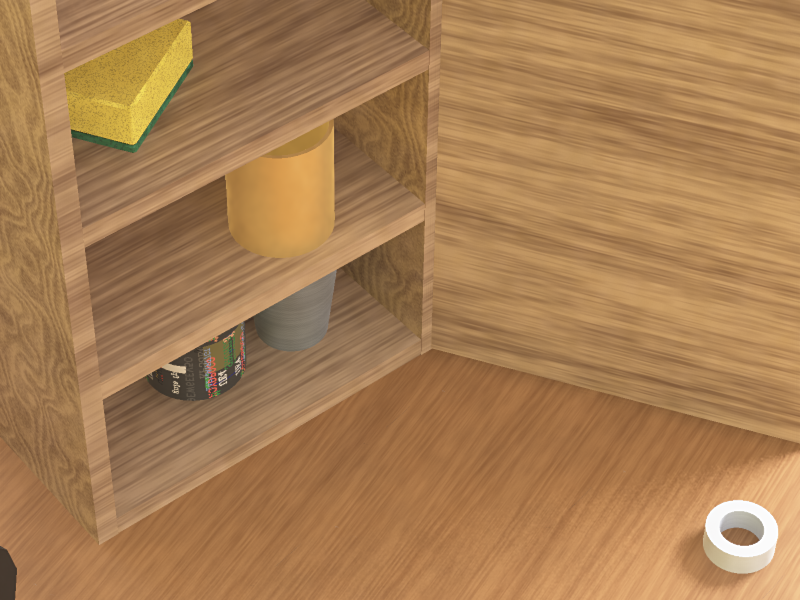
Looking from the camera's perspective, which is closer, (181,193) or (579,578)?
(181,193)

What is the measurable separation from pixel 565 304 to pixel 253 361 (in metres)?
0.241

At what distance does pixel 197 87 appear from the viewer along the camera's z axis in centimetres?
153.0

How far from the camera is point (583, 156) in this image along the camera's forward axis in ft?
5.209

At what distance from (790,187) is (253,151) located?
0.359 m

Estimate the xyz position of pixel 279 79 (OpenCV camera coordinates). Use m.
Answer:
(-0.080, -0.146, 1.537)

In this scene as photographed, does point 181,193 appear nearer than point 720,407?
Yes

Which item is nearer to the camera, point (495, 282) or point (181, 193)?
point (181, 193)

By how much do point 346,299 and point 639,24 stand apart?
1.305ft

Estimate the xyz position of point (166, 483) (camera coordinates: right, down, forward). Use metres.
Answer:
(-0.167, 0.132, 1.659)

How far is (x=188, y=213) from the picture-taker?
1651 millimetres

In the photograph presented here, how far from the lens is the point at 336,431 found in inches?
67.62

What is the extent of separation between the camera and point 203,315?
1580mm

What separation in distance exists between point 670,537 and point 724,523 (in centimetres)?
4.0

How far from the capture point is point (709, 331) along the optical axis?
5.455ft

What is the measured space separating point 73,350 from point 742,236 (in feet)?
1.516

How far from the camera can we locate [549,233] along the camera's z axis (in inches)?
64.91

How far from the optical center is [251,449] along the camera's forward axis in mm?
1697

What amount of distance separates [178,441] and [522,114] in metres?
0.352

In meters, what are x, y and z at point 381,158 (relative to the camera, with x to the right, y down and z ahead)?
(-0.013, -0.103, 1.681)

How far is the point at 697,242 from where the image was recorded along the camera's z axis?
160.7 cm
